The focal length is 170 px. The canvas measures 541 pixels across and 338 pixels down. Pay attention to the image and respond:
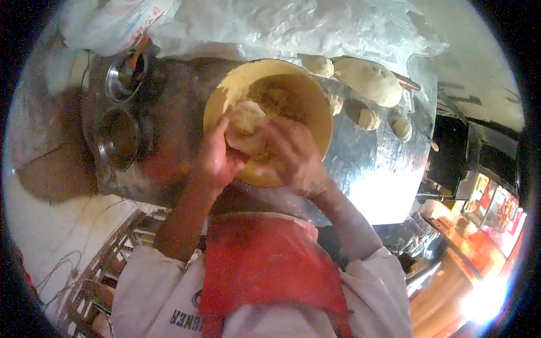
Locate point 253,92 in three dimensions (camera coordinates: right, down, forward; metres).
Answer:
(-0.030, -0.190, 0.387)

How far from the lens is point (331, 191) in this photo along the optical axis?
297mm

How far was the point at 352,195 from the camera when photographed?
0.530 metres

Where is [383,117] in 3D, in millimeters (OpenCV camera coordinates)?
(388, -180, 454)

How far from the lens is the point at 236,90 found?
14.31 inches

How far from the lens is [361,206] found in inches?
21.61

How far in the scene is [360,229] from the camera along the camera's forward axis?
0.297 meters

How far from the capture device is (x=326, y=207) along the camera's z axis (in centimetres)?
30.0

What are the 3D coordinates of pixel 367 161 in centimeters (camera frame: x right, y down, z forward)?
(32.9, -3.4, 49.5)

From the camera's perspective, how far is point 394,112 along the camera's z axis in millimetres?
448

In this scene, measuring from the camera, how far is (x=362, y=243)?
0.961ft

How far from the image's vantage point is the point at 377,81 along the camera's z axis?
35.1 centimetres
